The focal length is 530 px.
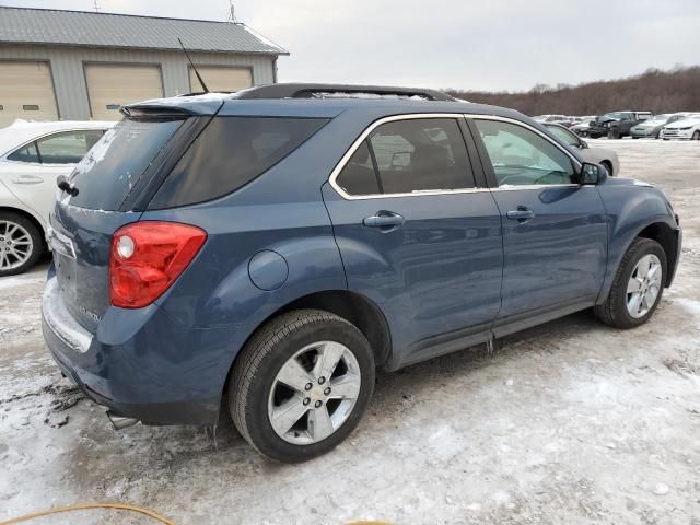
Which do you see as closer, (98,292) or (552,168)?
(98,292)

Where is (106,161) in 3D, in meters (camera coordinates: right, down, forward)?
(-1.18, -0.49, 2.59)

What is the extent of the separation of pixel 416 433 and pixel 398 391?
18.7 inches

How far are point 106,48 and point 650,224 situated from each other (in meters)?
15.9

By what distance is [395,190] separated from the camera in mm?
2736

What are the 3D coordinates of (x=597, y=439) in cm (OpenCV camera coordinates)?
(127, 90, 273)

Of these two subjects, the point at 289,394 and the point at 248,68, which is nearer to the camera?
the point at 289,394

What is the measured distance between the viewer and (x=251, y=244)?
7.38ft

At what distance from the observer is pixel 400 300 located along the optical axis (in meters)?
2.73

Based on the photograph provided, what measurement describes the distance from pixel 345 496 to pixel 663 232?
3388 millimetres

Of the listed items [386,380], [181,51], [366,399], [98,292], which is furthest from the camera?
[181,51]

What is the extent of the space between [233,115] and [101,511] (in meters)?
1.81

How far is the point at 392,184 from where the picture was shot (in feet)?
8.98

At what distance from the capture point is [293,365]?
244cm

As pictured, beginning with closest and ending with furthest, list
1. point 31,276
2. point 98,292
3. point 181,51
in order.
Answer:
point 98,292 → point 31,276 → point 181,51

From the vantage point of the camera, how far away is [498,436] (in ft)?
9.09

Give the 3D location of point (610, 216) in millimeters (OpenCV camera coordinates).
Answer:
(1809, -322, 3703)

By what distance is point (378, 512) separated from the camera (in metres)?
2.27

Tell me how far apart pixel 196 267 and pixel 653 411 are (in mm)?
2572

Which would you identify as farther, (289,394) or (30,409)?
(30,409)

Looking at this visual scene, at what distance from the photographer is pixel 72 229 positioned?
7.99 ft

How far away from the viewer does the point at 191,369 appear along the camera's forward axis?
7.29 ft

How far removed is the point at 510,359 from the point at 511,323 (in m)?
0.43
